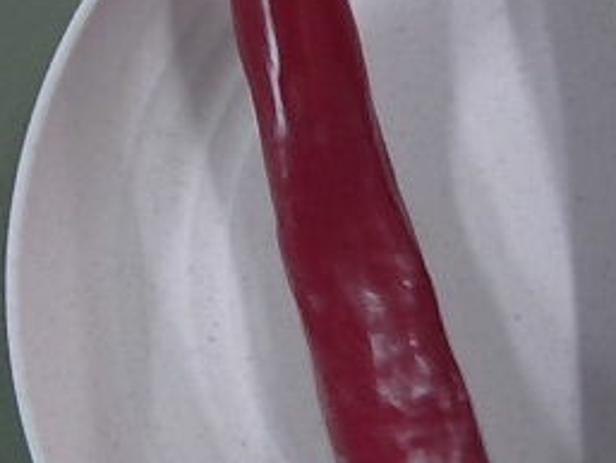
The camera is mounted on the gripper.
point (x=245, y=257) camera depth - 0.245m
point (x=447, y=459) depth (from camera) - 0.219m
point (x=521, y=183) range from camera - 0.235m
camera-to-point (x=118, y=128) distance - 0.230m
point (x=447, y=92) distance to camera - 0.234m
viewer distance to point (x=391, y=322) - 0.217m
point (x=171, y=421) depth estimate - 0.247m
